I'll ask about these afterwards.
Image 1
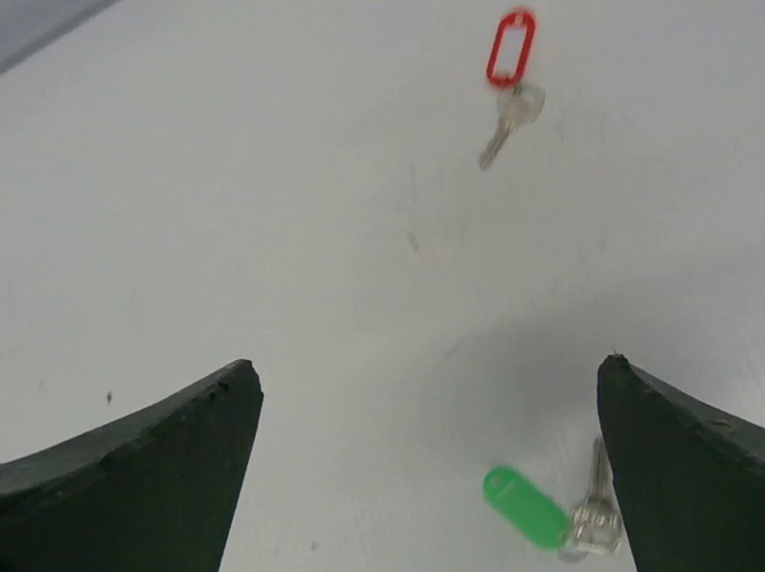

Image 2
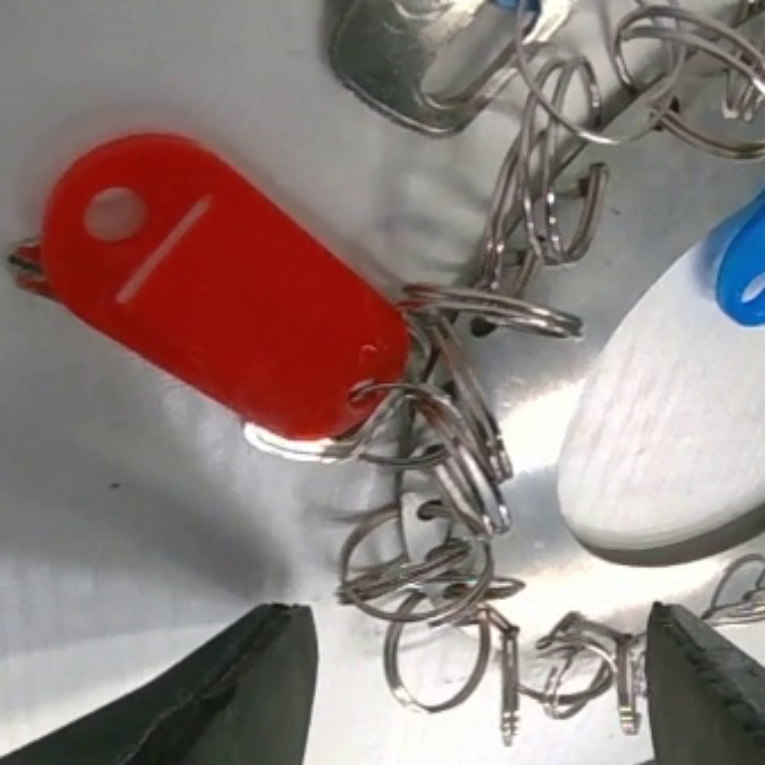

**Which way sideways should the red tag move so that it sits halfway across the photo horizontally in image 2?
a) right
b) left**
a

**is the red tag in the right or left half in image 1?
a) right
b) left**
a

